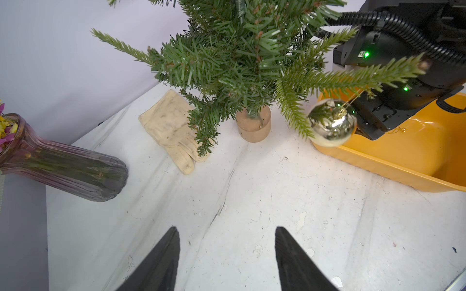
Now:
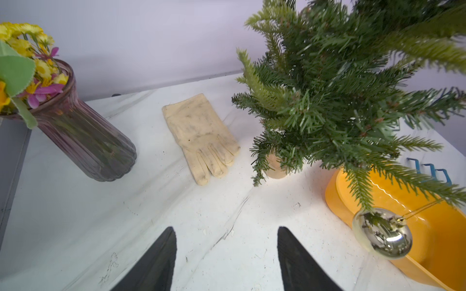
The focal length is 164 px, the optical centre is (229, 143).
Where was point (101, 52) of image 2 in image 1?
[68, 91]
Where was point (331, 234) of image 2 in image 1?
[326, 176]
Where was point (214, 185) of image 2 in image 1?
[200, 170]
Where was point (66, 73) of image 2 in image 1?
[16, 122]
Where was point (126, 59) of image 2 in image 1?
[93, 88]
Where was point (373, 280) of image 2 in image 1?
[380, 207]
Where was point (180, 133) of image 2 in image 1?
[159, 134]
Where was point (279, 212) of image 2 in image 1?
[267, 172]
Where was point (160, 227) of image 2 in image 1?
[161, 223]
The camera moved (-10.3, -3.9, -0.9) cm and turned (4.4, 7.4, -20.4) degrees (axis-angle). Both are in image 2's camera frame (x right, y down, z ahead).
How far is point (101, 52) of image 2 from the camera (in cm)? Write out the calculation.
In image 1: (68, 91)
Lens distortion: small, but non-square pixels can throw off triangulation
Estimated depth ≈ 41.7 cm
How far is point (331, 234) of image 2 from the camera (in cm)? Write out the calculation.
In image 1: (326, 176)
Lens distortion: small, but non-square pixels can throw off triangulation
Estimated depth ≈ 34.2 cm
